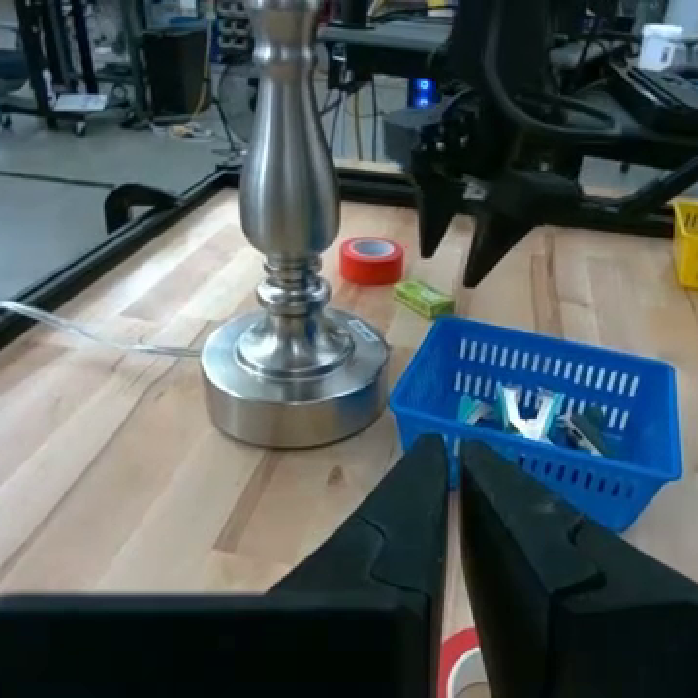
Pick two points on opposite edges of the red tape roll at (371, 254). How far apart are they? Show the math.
Real size: about 5.9 cm
Opposite edges: (340, 260), (402, 260)
Size in the image = 402 - 340 = 62 px
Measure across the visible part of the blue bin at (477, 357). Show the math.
Real size: about 15.4 cm
Opposite edges: (392, 392), (681, 455)
Size in the image = sqrt((681 - 392)^2 + (455 - 392)^2) = 296 px
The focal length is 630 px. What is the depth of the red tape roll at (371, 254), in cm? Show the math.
Distance = focal length * real size / size in the image = 630 * 5.9 / 62 = 60.0 cm
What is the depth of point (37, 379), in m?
0.433
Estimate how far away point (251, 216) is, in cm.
35.4
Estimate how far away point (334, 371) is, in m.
0.401
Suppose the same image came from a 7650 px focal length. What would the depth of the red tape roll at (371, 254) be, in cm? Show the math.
Distance = focal length * real size / size in the image = 7650 * 5.9 / 62 = 728.0 cm
